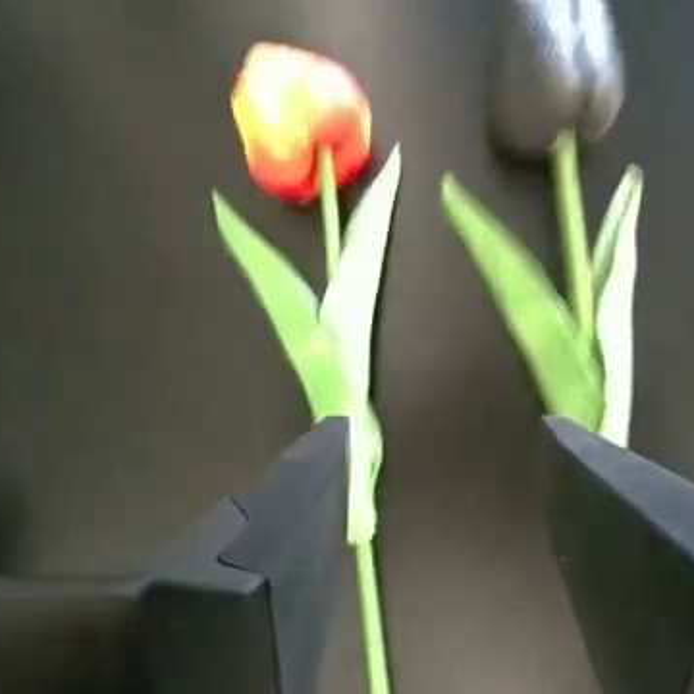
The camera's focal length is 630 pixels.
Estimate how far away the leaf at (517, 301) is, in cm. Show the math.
Real size ≈ 1.5 cm
Edge pixels: (499, 311), (551, 285)
Size in the image = √((551 - 499)² + (311 - 285)²) = 58 px
Distance from the camera = focal length · real size / size in the image = 630 · 1.5 / 58 = 16.3 cm
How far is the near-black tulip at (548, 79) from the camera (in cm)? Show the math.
Real size ≈ 3.4 cm
Edge pixels: (490, 79), (623, 79)
Size in the image = 623 - 490 = 133 px
Distance from the camera = focal length · real size / size in the image = 630 · 3.4 / 133 = 16.1 cm
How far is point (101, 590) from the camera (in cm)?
3.5
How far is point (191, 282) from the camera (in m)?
0.190
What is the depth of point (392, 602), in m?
0.175
